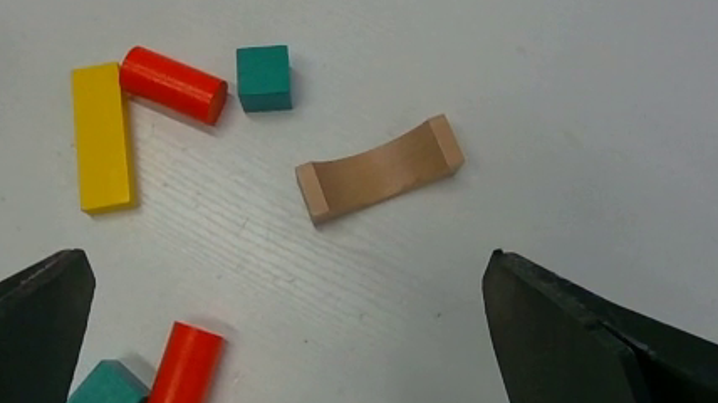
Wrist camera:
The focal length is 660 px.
Judging by the image, how wide do you think the yellow block is (centimeters)? Just the number.
=> 2.7
Longest visible extent of the yellow block (centimeters)? Just the number.
=> 7.5
1 centimeter wide hole, the teal cube seen at (264, 74) pass or not
=> No.
If I'm looking through this camera, how far away is the teal cube seen at (264, 74) (centimeters)? Just the number.
=> 31.7
Estimate depth: the red cylinder seen at (193, 351). (Unit: centimeters) Just the number.
=> 28.8
